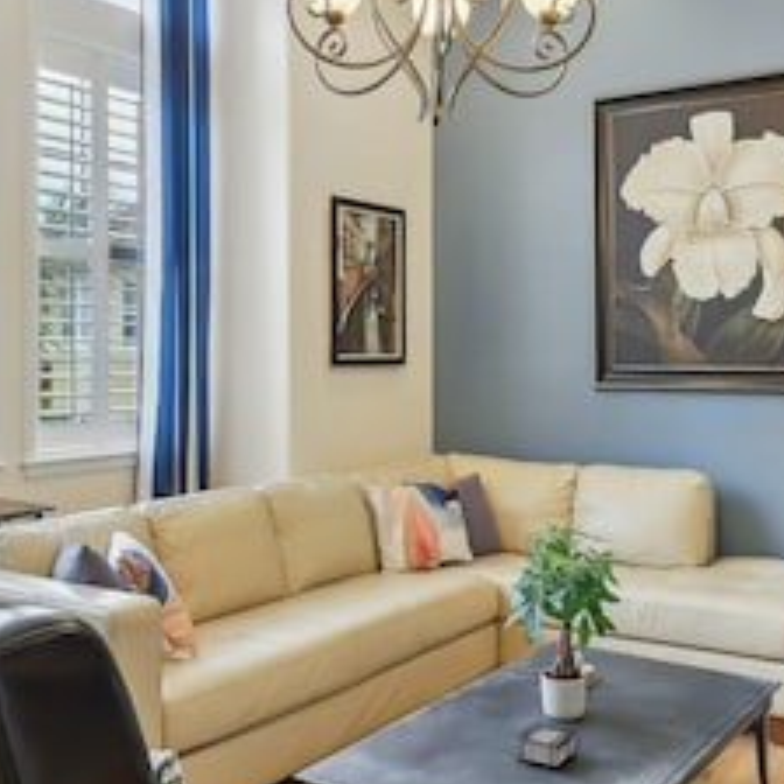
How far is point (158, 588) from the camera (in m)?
3.061
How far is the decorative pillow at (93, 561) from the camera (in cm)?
288.3
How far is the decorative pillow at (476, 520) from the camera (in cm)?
460.9
